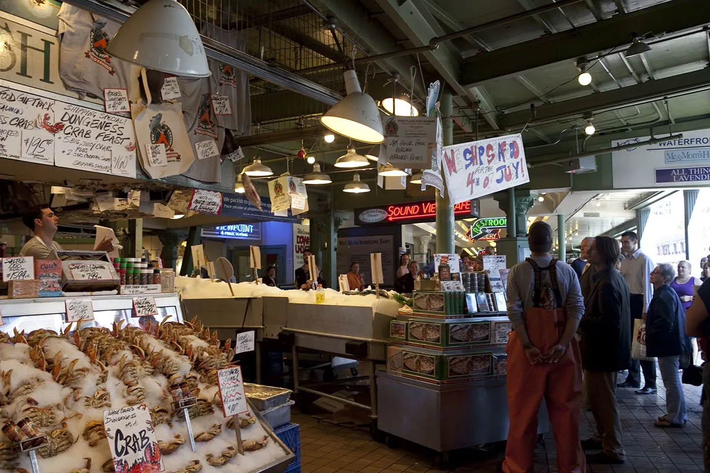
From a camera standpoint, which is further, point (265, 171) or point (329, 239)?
point (329, 239)

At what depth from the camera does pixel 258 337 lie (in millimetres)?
6734

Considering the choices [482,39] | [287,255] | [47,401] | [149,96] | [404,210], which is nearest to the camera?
[47,401]

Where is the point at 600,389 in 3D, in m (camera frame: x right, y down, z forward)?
(2.07, 1.28, 4.41)

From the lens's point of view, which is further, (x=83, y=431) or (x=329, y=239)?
(x=329, y=239)

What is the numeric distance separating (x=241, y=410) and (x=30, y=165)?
9.96 ft

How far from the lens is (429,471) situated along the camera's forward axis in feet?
14.2

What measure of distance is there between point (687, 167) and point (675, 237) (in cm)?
726

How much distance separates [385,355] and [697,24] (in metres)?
4.87

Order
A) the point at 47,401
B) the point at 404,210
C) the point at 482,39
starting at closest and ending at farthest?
the point at 47,401 → the point at 482,39 → the point at 404,210

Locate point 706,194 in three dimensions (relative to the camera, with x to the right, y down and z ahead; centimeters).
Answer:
(927, -111, 1384)

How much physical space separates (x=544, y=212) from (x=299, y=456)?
54.0ft

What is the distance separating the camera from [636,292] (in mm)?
7258

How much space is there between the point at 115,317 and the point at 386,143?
107 inches

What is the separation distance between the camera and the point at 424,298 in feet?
16.1

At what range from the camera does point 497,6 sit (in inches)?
257

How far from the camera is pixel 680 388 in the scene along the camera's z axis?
557 cm

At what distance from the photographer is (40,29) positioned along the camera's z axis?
4086mm

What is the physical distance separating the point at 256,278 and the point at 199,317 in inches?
36.9

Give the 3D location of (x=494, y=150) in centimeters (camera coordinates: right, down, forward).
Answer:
(154, -95, 579)

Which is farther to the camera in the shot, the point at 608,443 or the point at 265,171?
the point at 265,171

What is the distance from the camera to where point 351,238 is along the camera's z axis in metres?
16.6

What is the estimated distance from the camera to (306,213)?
15703 mm
